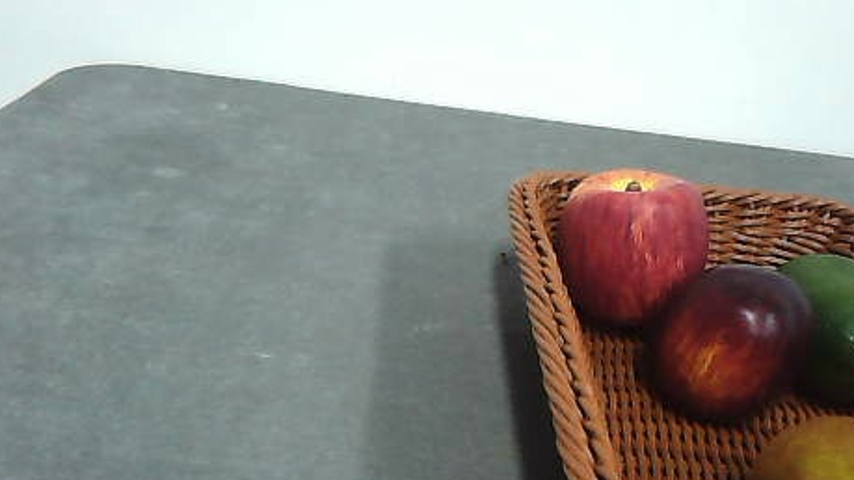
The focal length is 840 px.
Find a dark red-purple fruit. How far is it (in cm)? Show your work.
Position in the image: (730, 341)
Edges: (675, 404), (786, 276)
Size in pixels = sqrt((786 - 675)^2 + (404 - 276)^2) = 169 px
True size: about 6.7 cm
Depth = focal length * true size / size in pixels = 840 * 6.7 / 169 = 33.3 cm
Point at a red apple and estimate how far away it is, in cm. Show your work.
Position in the image: (633, 244)
Edges: (627, 170), (641, 320)
Size in pixels = sqrt((641 - 627)^2 + (320 - 170)^2) = 151 px
True size: about 7.2 cm
Depth = focal length * true size / size in pixels = 840 * 7.2 / 151 = 40.1 cm
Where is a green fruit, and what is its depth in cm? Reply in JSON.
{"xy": [849, 324], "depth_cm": 34.7}
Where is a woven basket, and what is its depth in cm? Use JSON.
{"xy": [583, 421], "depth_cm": 25.5}
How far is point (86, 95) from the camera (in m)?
0.63
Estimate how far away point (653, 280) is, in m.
0.37
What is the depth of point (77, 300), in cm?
38.6
